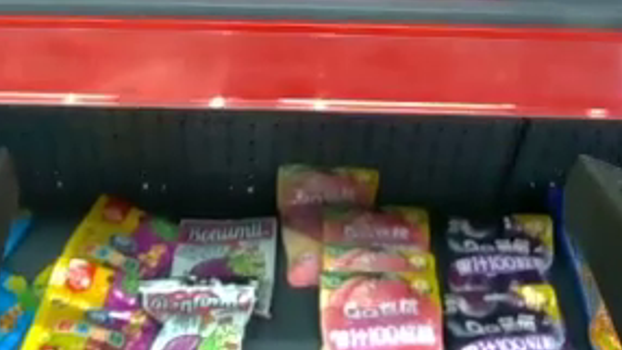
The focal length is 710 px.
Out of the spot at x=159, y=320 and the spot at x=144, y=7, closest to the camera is the spot at x=144, y=7.
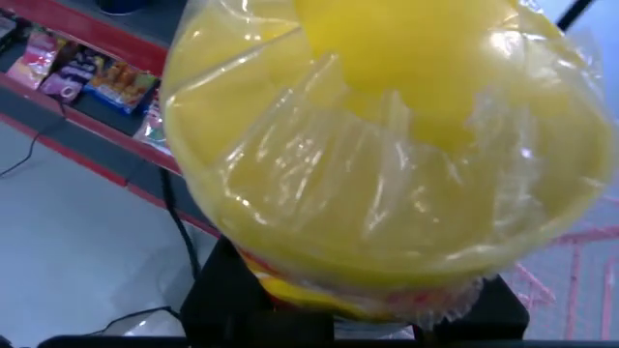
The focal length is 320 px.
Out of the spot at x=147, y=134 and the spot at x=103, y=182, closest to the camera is the spot at x=147, y=134.
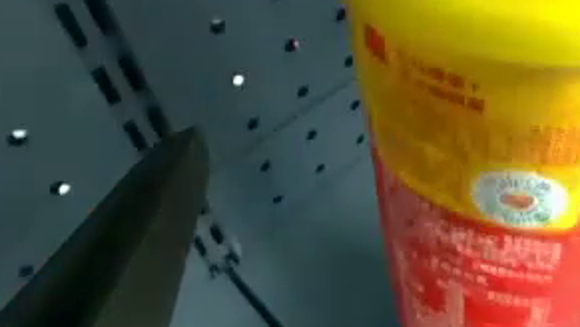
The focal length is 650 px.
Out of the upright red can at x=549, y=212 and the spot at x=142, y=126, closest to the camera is the upright red can at x=549, y=212.
